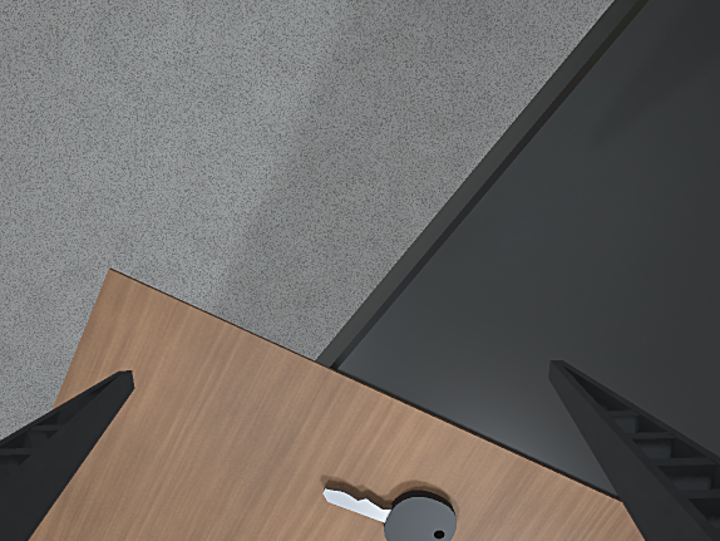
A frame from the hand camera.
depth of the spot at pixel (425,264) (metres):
0.176
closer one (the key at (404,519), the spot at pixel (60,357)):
key at (404,519)
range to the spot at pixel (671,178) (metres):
0.168
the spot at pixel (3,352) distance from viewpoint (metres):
1.178
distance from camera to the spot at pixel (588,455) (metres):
0.197
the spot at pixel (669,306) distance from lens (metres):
0.180
